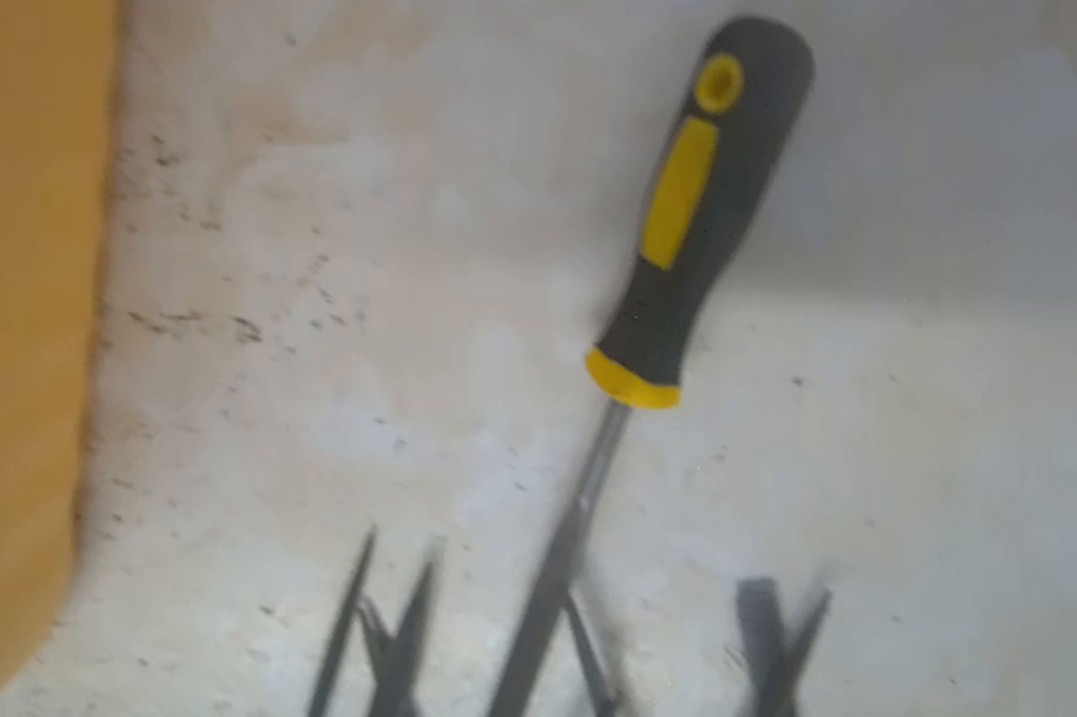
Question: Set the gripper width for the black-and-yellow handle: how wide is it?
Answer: Just about 1.7 centimetres.

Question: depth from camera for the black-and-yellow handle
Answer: Its depth is about 13.5 centimetres.

